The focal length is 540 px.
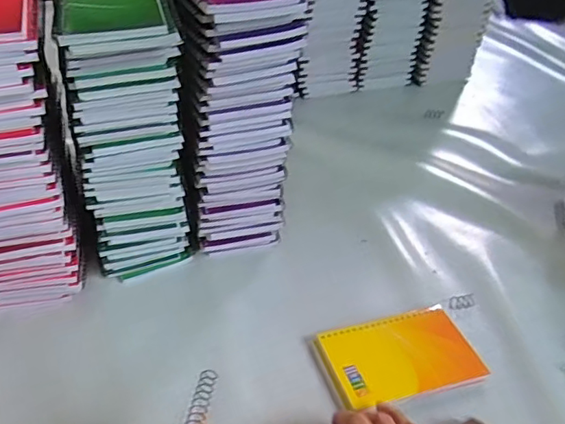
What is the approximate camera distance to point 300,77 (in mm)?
852

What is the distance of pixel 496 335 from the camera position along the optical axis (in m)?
0.54

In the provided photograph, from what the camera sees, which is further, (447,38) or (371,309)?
(447,38)

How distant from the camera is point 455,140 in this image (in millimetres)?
817

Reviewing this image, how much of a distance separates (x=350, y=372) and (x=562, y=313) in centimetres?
23.7

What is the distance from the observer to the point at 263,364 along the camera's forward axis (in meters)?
0.51

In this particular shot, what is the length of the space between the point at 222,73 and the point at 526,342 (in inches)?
14.90

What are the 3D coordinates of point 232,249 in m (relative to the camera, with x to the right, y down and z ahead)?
(-0.059, 0.042, 0.611)

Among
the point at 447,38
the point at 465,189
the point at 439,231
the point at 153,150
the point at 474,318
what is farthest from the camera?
the point at 447,38

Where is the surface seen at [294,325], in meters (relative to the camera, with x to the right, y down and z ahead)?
(0.010, 0.113, 0.548)

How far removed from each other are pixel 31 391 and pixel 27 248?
13.0cm

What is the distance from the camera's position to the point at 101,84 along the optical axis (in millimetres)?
419

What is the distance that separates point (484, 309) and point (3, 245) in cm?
47.1

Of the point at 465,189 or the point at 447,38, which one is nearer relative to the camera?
the point at 465,189

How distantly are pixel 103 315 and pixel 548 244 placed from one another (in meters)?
0.49

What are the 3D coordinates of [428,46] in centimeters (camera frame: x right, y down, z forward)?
(22.1, -25.7, 88.5)

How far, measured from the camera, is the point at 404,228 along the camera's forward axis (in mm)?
661

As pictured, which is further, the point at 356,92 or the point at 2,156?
the point at 356,92

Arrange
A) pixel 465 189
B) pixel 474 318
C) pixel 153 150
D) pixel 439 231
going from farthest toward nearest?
pixel 465 189 > pixel 439 231 > pixel 474 318 > pixel 153 150

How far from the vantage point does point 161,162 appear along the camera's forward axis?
491 millimetres

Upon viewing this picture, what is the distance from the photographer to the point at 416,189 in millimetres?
722

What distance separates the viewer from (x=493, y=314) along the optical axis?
1.865 feet

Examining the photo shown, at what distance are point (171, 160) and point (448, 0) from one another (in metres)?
0.56
